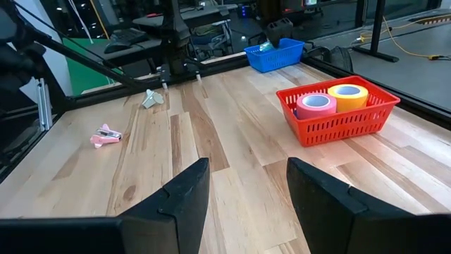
I need to move sideways to line up with the yellow tape roll, and the move is 17.5 cm right.
Looking down the gripper's axis, the fingertips are behind the yellow tape roll by 25.3 cm.
